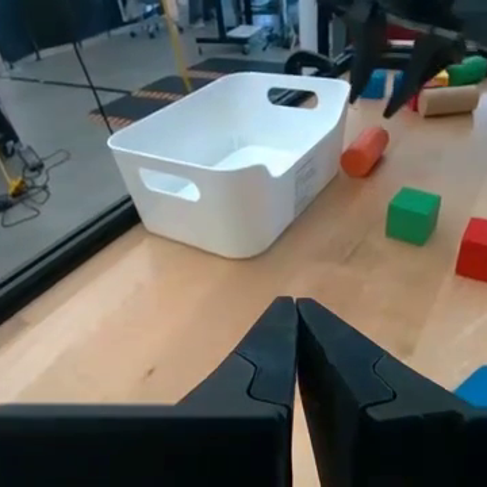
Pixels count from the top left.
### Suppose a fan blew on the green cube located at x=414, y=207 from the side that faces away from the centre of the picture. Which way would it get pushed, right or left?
Left.

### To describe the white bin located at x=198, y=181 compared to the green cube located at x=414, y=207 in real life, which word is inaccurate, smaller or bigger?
Smaller.

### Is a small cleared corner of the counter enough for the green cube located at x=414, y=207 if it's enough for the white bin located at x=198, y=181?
Yes.

